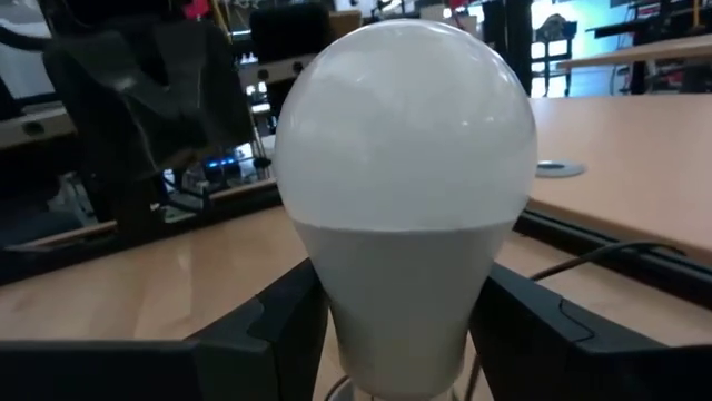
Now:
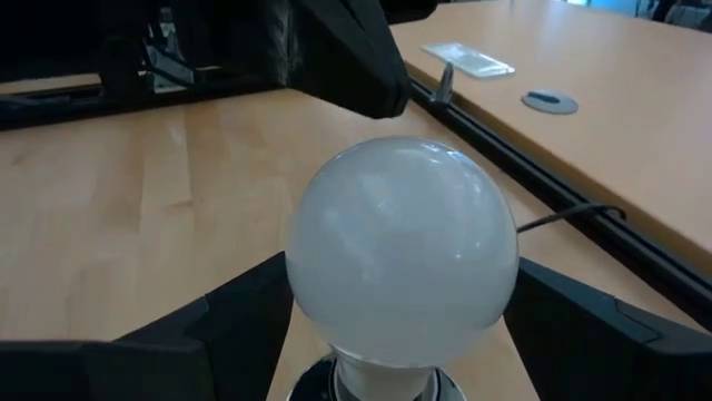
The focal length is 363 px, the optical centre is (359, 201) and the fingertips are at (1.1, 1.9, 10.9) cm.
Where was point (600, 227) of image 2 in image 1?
[644, 264]
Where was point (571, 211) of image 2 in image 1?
[598, 252]
